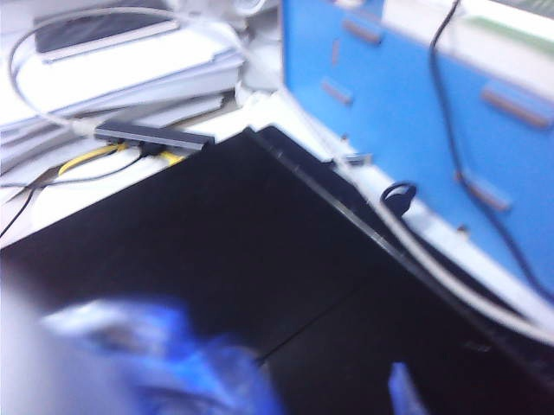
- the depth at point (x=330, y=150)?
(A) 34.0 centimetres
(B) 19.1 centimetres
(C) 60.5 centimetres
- (A) 34.0 centimetres
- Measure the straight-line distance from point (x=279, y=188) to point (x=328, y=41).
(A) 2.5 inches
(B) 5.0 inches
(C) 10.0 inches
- (B) 5.0 inches
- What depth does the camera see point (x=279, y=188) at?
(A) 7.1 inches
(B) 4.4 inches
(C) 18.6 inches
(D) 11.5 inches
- (D) 11.5 inches
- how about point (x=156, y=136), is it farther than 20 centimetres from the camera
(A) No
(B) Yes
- (B) Yes
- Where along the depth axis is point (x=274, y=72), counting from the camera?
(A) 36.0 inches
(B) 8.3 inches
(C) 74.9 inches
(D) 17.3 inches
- (D) 17.3 inches
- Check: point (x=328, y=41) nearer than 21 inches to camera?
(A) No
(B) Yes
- (B) Yes
